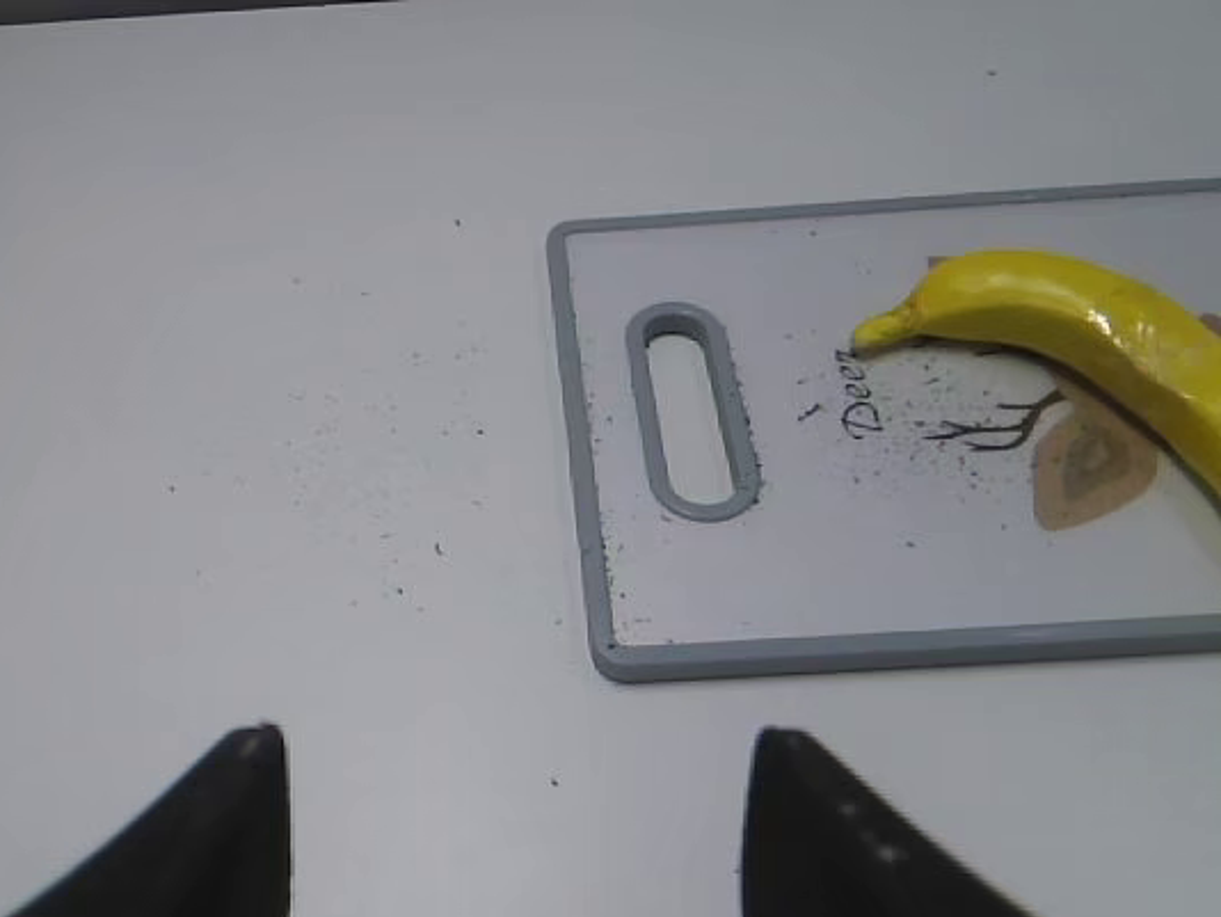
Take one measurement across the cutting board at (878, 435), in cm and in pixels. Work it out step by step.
Actual span ≈ 20.5 cm
Endpoints: (570, 454), (1125, 420)
Span in pixels = √((1125 - 570)² + (454 - 420)²) = 556 px
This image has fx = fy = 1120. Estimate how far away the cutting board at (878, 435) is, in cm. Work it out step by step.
Distance = focal length · actual span / span in pixels = 1120 · 20.5 / 556 = 41.3 cm
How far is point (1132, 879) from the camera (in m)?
0.33
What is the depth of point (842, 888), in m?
0.10
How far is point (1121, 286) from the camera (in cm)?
41.5
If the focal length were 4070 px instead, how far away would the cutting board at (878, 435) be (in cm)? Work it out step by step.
Distance = focal length · actual span / span in pixels = 4070 · 20.5 / 556 = 150.1 cm
